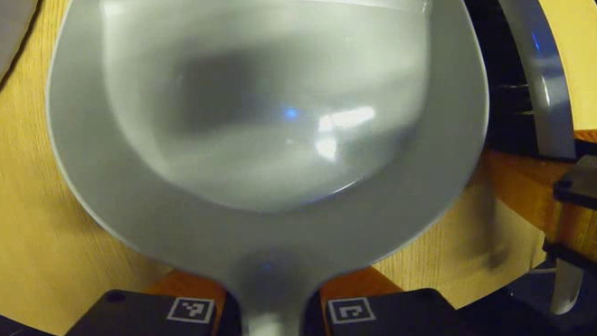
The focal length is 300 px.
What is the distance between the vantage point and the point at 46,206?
0.142 metres

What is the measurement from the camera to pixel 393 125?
0.498 ft

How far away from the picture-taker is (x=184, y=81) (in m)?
0.136

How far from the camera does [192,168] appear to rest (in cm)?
14.3

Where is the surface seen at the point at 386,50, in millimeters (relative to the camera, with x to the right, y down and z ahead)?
(50, -72, 142)

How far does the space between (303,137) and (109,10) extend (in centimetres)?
13.7

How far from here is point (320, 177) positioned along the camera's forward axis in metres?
0.151

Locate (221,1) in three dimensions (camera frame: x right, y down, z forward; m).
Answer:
(-0.039, -0.099, 0.124)

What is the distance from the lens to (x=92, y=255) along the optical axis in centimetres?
15.5

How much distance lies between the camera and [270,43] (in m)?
0.135

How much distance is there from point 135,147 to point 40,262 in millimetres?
154

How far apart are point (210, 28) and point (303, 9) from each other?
5.1 cm

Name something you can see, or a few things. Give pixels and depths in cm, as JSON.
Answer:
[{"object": "dustpan", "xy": [270, 102], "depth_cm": 14.3}]

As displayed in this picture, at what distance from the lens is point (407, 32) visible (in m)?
0.141

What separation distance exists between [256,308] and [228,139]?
93 millimetres

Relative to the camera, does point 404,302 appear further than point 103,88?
No
